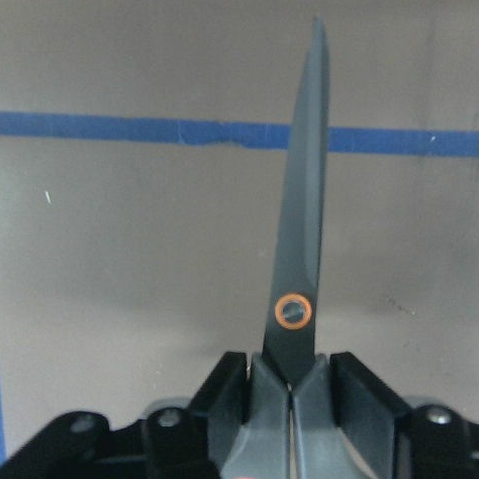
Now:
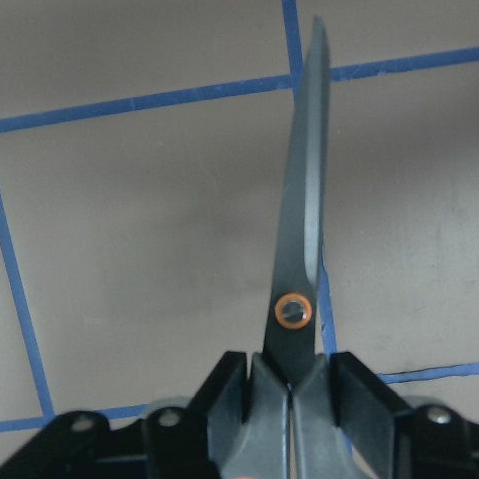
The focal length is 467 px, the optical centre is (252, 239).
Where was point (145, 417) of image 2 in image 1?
on the gripper
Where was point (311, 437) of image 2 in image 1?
moved
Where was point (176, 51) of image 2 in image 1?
out of view
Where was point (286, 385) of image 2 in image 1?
moved
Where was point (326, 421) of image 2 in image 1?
moved
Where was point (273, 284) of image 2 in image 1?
moved
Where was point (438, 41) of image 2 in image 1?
out of view
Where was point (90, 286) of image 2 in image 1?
out of view
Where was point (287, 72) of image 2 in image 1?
out of view
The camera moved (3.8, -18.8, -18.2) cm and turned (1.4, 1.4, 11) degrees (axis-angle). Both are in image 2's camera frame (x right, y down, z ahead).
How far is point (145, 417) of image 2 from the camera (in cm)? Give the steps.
In image 1: it moves with the camera, so can't triangulate
Depth ≈ 10.9 cm
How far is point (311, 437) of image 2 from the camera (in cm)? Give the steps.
In image 1: it moved, so can't triangulate
Depth ≈ 13.2 cm
